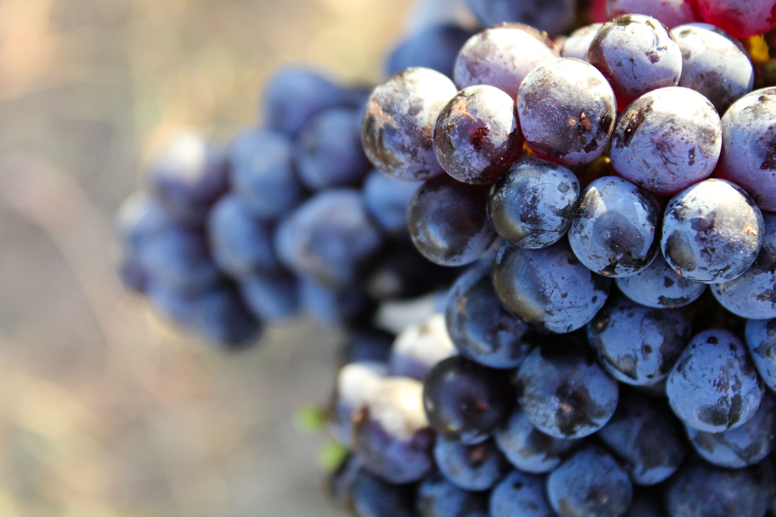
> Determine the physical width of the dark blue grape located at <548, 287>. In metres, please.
0.015 metres
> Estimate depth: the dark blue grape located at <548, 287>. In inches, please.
4.1 inches
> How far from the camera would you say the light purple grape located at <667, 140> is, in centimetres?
9.6 centimetres
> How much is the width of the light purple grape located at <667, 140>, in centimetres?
1.4 centimetres
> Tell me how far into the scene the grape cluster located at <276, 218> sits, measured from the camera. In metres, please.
0.167 metres
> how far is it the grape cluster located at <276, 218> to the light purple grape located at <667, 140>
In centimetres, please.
9.1 centimetres
